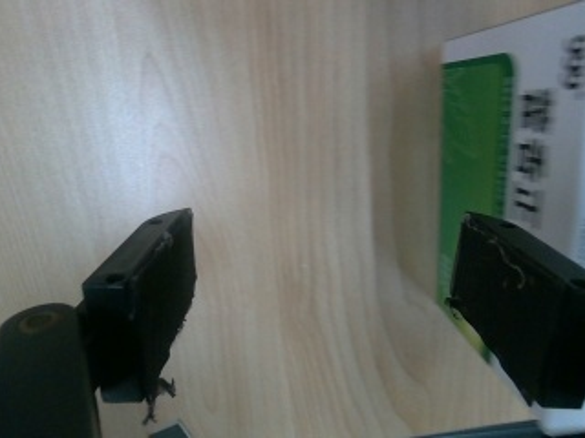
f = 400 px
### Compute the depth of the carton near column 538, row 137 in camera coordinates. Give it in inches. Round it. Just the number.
5

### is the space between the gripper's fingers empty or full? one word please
empty

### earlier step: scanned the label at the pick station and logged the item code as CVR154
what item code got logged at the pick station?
it was CVR154

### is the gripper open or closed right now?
it's open

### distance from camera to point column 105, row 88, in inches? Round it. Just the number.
7

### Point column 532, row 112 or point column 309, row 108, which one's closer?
point column 532, row 112

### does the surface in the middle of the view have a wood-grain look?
yes, it has a light wood-grain pattern.

